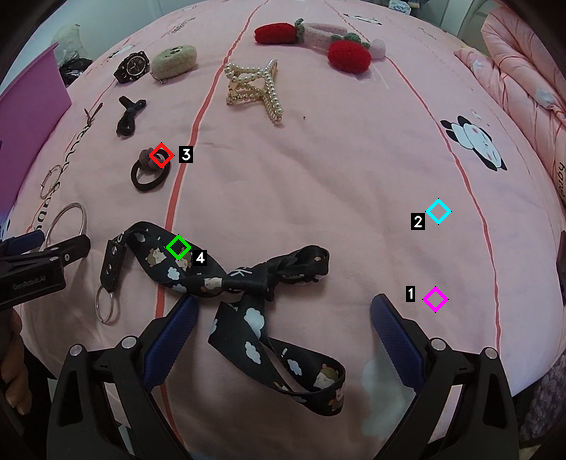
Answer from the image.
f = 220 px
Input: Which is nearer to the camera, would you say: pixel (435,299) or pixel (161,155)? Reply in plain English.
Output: From the camera's viewpoint, the closer of pixel (435,299) and pixel (161,155) is pixel (435,299).
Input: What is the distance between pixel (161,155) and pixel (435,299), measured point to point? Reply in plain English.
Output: The real-world distance between pixel (161,155) and pixel (435,299) is approximately 22.6 centimeters.
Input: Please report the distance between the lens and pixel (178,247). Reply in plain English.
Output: The distance between the lens and pixel (178,247) is 12.2 centimeters.
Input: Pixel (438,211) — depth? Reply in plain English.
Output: Relative to the camera, pixel (438,211) sits at a depth of 13.3 centimeters.
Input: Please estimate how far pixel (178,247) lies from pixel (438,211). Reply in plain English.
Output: Measured in 3D, the distance from pixel (178,247) to pixel (438,211) is 18.2 centimeters.
